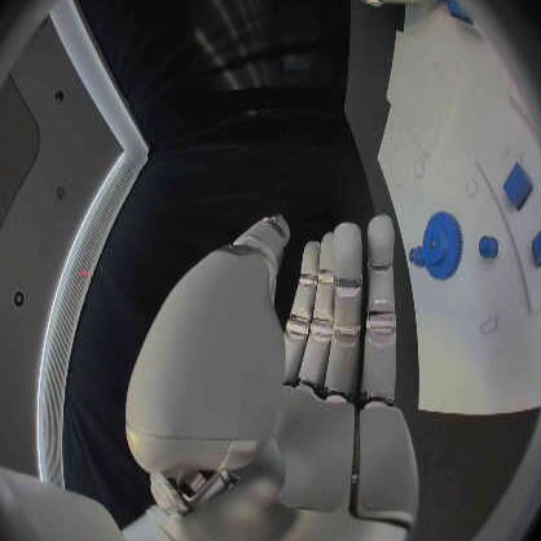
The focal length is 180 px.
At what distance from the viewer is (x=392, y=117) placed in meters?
0.240

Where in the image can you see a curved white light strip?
[84,242]

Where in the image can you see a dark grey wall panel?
(13, 242)

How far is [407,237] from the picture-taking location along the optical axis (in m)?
0.238

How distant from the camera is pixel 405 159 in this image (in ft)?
0.725

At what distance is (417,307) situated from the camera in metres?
0.200

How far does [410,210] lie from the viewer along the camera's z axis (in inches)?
8.72
